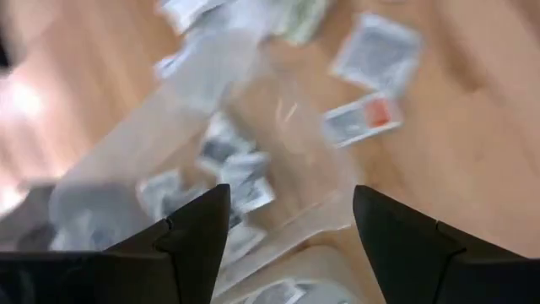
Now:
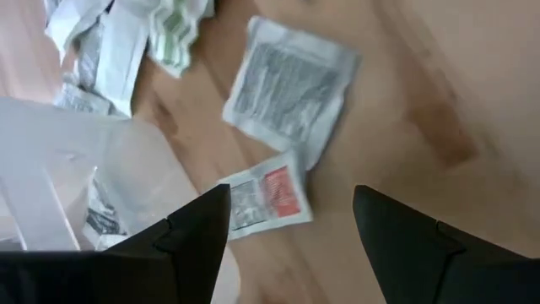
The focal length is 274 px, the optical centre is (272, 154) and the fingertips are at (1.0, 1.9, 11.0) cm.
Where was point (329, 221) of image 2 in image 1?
[408, 127]
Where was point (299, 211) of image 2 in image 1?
[392, 121]
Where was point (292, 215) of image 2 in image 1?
[387, 124]
